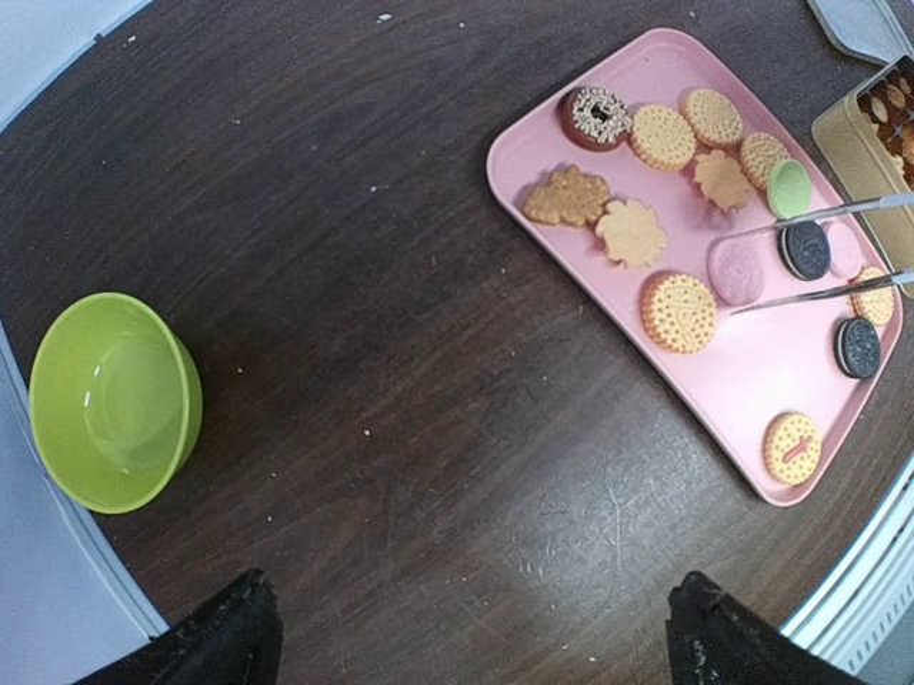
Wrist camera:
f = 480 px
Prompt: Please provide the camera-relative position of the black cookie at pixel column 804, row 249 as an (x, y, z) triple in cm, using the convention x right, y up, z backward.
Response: (23.4, 7.6, -27.5)

